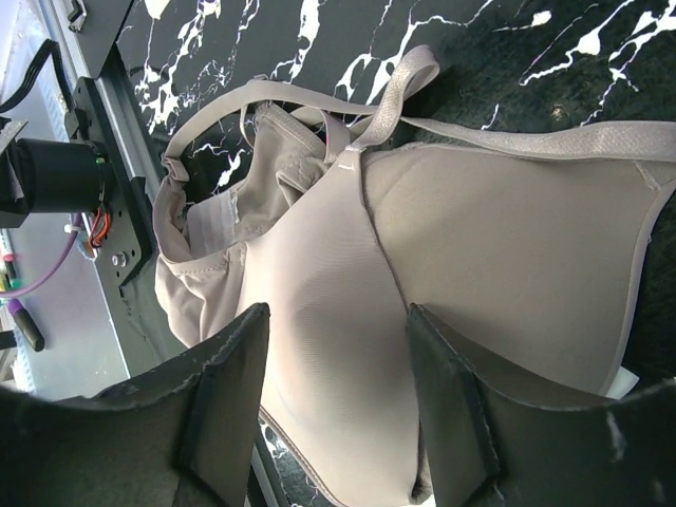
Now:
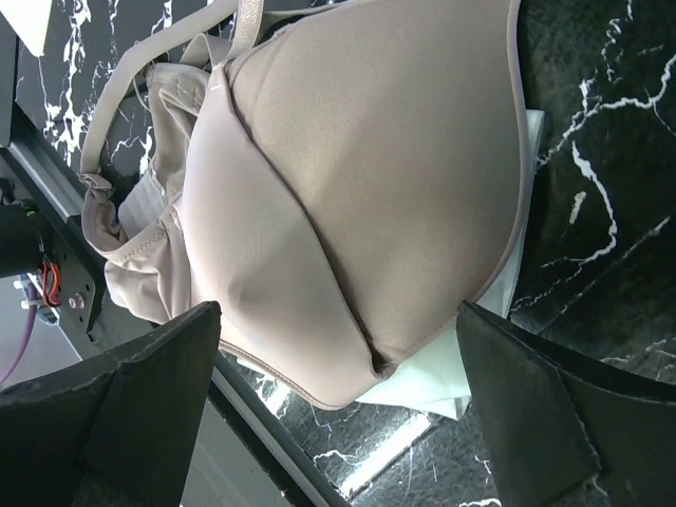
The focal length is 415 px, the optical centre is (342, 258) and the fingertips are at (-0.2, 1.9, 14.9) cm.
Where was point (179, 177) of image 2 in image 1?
[258, 220]
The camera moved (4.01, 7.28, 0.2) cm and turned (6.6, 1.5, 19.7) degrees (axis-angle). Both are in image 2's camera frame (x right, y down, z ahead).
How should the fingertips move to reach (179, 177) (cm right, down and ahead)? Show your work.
Match in image 1: (258, 220)
Lens distortion: small
With the camera's turn undone = (258, 220) rotated by (-6.6, -1.5, -19.7) degrees = (247, 299)
Shift in y = 299 − 177 = 122 px
Pixels from centre = 299 − 258 = 41 px
Depth = (focal length × move down − pixels from centre × move ahead) ÷ shift = (415 × 7.28 − 41 × 0.2) ÷ 122 = (3021.2 − 8.2) ÷ 122 = 3013 ÷ 122 = 24.7 cm
Right of the camera = (x − centre x) × depth ÷ focal length = (179 − 342) × 24.7 ÷ 415 = -9.7 cm
Down from the camera = (y − centre y) × depth ÷ focal length = (177 − 258) × 24.7 ÷ 415 = -4.8 cm
Offset = (right, down, depth) − fingertips = (-9.7, -4.8, 24.7) − (-0.2, 1.9, 14.9) = (-9.5, -6.7, 9.8) cm
Would closing now pinch that exact spot? no
